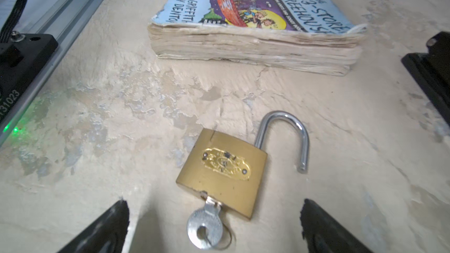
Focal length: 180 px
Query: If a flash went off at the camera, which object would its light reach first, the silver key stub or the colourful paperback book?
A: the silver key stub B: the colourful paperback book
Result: A: the silver key stub
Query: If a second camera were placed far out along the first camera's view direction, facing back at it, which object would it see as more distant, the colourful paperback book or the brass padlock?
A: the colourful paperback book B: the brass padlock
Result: B: the brass padlock
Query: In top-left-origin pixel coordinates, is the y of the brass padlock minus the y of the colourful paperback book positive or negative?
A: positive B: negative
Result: A: positive
